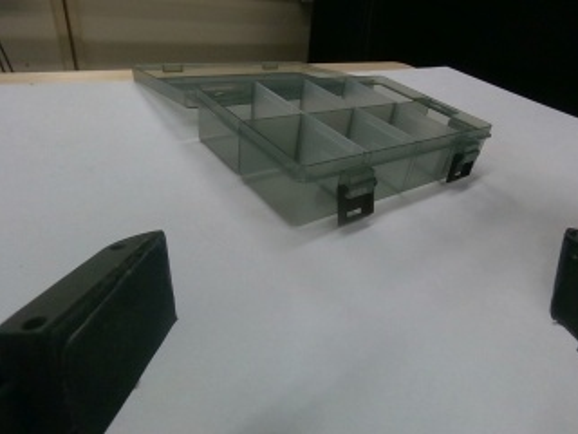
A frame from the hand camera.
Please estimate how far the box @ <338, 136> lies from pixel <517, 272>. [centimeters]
~13.4 cm

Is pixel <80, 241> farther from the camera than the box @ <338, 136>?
no

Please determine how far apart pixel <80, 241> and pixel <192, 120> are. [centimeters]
~16.2 cm

